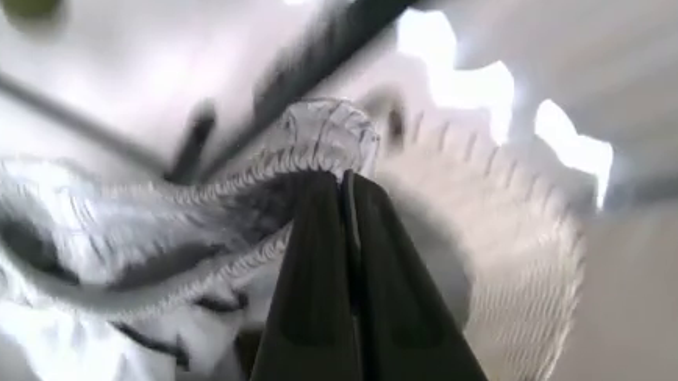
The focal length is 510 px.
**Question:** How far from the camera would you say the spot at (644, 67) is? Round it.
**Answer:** 102 cm

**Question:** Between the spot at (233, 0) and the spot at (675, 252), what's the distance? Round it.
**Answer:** 100 cm

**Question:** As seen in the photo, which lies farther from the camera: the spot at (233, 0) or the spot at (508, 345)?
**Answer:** The spot at (233, 0)

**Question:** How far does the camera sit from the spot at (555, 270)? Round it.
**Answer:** 59 cm

